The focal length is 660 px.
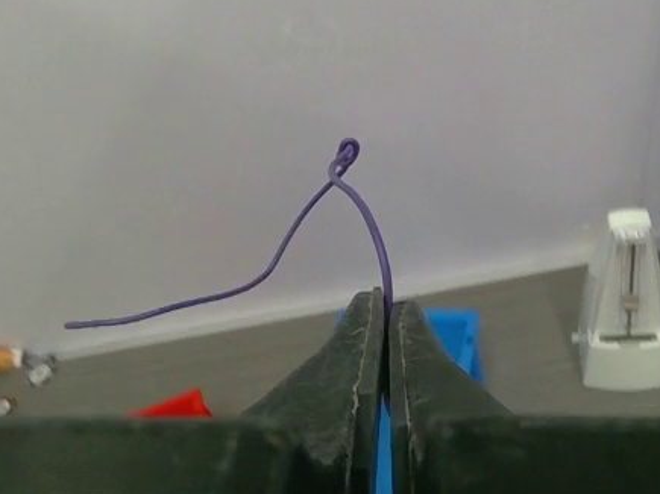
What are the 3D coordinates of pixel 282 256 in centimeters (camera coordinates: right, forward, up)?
(-5.7, 84.5, -1.2)

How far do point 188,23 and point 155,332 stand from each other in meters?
0.45

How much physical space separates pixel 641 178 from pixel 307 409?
0.79 meters

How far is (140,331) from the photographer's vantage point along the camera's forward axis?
0.93 meters

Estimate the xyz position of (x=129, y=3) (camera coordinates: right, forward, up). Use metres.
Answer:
(-0.186, 0.633, 0.229)

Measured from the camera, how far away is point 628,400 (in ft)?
2.20

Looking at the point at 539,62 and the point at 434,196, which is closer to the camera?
the point at 539,62

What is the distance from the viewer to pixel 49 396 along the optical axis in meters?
0.90

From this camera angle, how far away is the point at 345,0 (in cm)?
62.6

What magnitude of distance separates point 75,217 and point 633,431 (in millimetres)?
832

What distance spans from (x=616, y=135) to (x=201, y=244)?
51.5 centimetres

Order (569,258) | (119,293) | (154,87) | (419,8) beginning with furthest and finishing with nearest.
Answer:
(119,293) > (569,258) > (154,87) > (419,8)

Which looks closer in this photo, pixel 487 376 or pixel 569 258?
pixel 487 376

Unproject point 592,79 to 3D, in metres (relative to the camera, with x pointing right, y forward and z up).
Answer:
(0.282, 0.676, 0.180)

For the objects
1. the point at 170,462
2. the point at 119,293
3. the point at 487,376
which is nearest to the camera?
the point at 170,462

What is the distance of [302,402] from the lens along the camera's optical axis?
0.09m

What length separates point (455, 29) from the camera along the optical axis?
64.2cm

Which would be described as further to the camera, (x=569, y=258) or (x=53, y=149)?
(x=569, y=258)

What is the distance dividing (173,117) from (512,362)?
46.3 cm

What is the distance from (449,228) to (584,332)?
215mm

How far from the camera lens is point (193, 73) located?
26.72 inches

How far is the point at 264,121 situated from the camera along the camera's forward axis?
28.15 inches

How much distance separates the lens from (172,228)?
0.81 m
